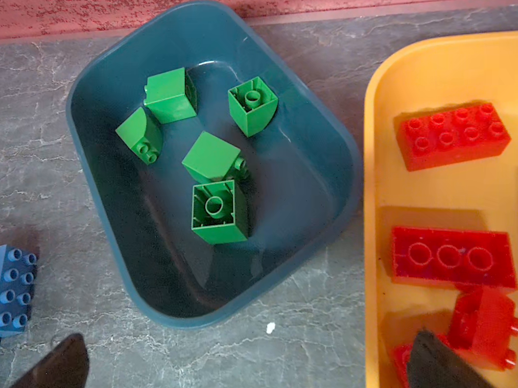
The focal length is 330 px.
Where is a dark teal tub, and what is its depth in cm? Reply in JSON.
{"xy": [308, 196], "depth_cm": 25.9}
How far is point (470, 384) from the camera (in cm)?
7.1
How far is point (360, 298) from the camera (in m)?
0.225
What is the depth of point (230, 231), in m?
0.234
